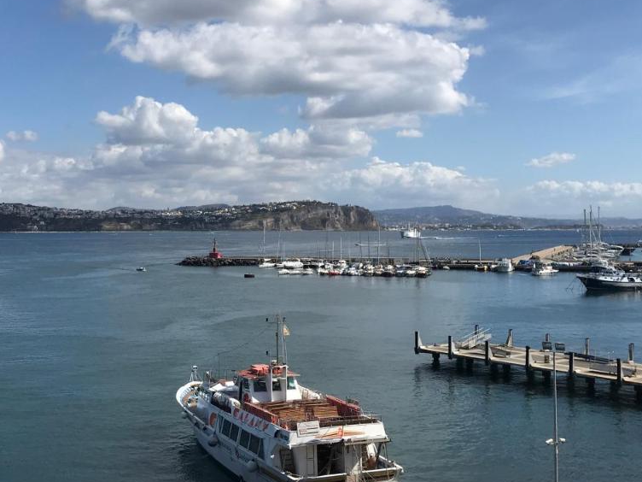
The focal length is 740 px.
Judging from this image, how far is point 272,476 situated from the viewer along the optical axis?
29.3 metres

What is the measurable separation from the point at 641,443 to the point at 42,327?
5708 centimetres

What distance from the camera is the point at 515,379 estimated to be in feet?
181

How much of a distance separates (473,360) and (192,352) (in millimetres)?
22966

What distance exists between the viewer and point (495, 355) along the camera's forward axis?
57.7 meters

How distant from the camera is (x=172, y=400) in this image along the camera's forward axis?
4623cm

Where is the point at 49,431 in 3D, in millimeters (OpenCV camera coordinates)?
(-14766, 10335, 39283)

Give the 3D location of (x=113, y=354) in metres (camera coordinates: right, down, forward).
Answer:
(-17.40, 9.53, 60.99)

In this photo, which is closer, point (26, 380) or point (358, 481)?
point (358, 481)

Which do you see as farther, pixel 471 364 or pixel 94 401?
pixel 471 364

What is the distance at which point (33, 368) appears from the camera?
54857mm

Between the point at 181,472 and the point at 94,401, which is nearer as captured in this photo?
the point at 181,472

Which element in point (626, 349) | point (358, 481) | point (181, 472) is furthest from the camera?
point (626, 349)

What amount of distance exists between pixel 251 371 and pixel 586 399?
24435 mm

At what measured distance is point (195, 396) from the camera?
133 feet

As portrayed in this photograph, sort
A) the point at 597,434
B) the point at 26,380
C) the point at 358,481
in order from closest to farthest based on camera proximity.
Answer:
the point at 358,481, the point at 597,434, the point at 26,380

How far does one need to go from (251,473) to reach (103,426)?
42.9ft

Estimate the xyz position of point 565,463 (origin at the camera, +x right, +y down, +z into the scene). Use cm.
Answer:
(1139, 1043, 3640)

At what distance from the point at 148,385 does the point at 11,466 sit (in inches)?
641

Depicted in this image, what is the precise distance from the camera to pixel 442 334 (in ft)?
243

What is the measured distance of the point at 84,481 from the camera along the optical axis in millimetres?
32164

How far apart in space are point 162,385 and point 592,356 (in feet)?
100

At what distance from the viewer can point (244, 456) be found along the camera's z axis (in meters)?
31.4
